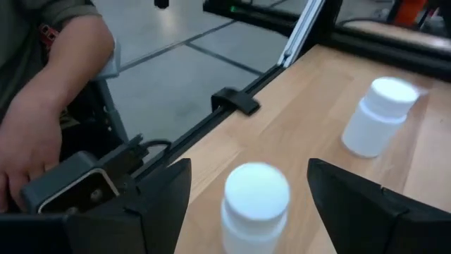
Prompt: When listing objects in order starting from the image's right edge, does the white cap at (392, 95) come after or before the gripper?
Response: before

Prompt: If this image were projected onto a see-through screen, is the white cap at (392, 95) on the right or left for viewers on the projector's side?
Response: right

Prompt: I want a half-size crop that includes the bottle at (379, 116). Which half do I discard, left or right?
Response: left

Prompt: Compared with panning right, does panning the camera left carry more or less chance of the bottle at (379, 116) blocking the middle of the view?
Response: less

